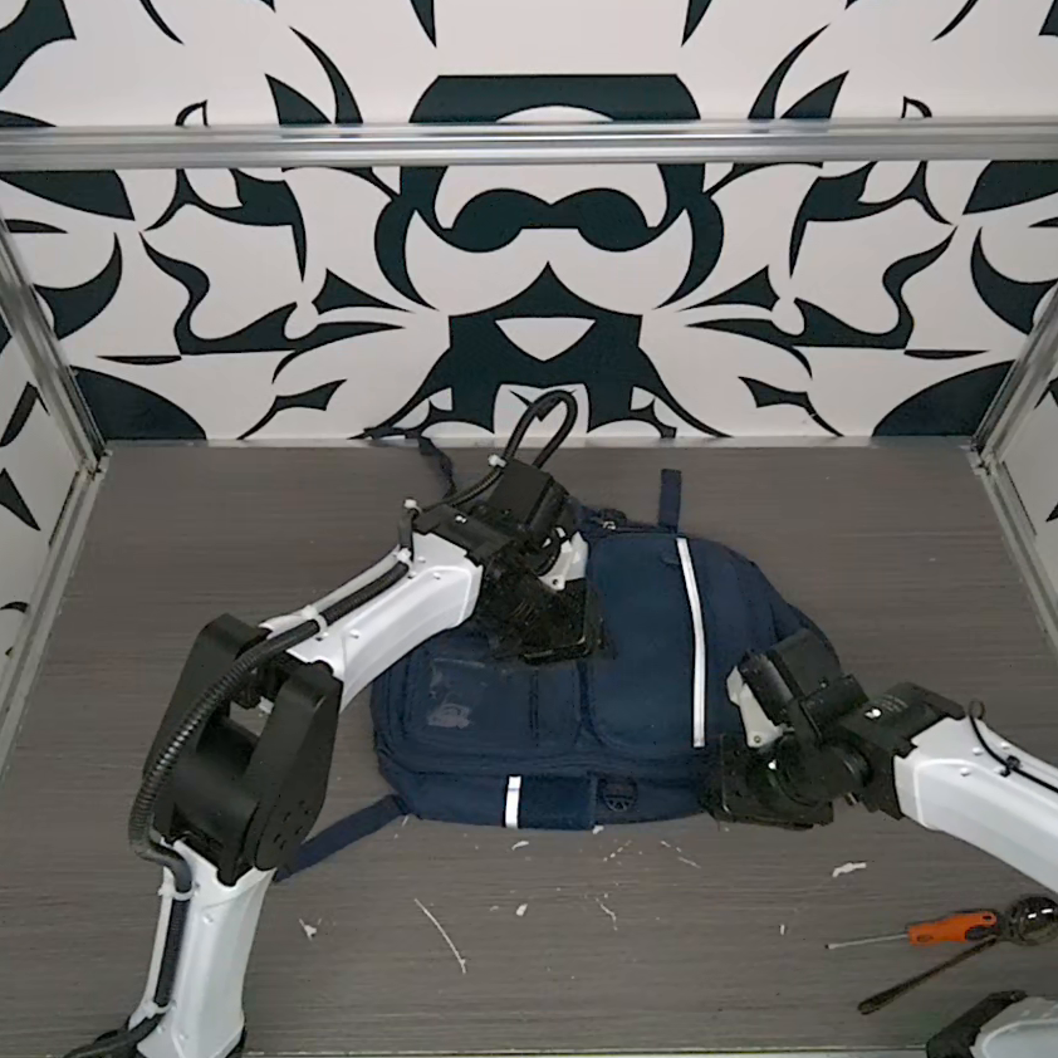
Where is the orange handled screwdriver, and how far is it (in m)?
(939, 931), 0.844 m
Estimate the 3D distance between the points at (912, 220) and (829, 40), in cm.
24.0
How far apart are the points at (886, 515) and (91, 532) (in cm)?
100.5
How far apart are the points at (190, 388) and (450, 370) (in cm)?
33.6
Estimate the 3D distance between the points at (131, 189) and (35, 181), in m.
0.095
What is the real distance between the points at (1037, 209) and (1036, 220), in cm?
1.6
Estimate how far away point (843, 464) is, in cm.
126.4
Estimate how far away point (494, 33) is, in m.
0.896
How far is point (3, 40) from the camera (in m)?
0.894
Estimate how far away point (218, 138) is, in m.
0.968
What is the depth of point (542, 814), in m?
0.881
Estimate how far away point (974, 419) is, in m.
1.275
